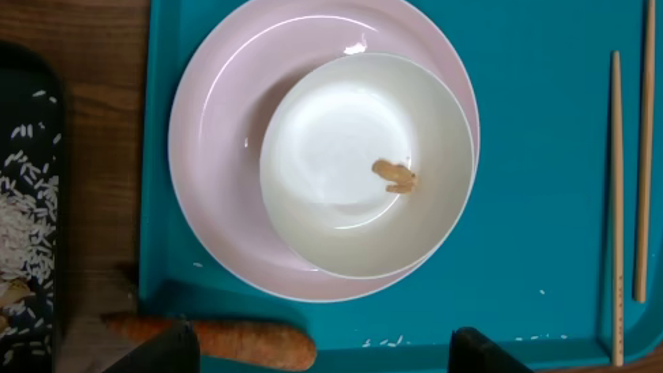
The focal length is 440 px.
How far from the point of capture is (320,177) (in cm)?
27.2

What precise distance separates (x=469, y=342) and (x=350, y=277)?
6.38 inches

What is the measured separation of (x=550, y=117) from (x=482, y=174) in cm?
6.7

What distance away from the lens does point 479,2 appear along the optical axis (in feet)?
0.952

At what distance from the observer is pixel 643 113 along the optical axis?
33.8cm

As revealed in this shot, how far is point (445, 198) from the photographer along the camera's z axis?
0.266 m

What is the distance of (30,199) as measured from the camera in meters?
0.237

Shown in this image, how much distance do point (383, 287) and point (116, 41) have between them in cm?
21.2

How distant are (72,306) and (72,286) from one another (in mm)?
12

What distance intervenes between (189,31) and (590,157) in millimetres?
294

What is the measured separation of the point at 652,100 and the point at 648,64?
1.05 inches

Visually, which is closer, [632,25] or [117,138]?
[117,138]

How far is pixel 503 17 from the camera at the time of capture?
29.6 centimetres

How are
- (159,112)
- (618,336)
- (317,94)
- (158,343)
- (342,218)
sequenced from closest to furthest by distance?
(158,343)
(159,112)
(317,94)
(342,218)
(618,336)

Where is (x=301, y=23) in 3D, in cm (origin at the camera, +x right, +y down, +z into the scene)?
(-1.7, -9.0, 24.5)

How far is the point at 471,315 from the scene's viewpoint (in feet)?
1.069

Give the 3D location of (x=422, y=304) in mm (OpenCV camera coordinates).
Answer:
(64, 83, 313)

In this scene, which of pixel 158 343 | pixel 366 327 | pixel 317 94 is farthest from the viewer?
pixel 366 327

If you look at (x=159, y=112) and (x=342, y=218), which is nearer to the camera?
(x=159, y=112)

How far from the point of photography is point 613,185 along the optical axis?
0.341 metres

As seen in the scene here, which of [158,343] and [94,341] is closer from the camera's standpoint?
[158,343]

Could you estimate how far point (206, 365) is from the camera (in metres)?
0.266

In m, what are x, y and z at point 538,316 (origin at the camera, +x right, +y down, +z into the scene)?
(0.160, 0.101, 0.343)
